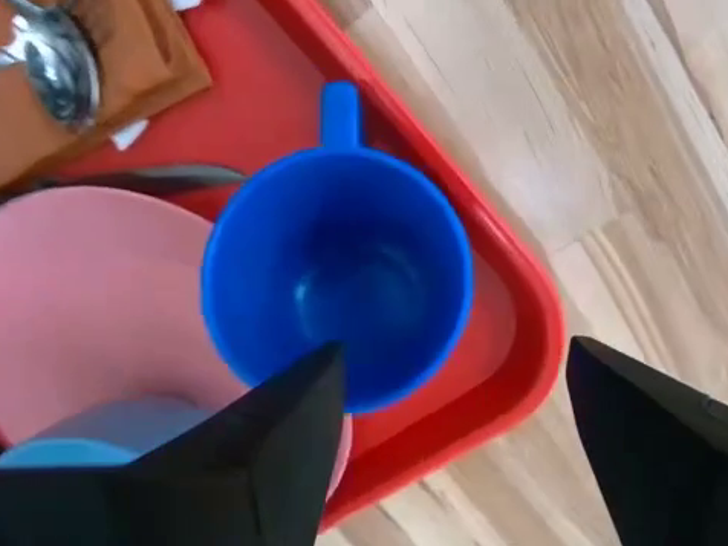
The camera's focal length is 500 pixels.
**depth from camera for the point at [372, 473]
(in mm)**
Depth: 279 millimeters.

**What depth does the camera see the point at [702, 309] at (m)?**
Close to 0.222 meters.

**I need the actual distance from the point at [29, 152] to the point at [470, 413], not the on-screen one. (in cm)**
Close to 26.3 centimeters.

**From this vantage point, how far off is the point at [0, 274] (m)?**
Roughly 0.305 meters from the viewpoint.

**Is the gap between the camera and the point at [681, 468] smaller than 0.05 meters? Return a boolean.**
false

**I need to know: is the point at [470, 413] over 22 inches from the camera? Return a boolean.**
false

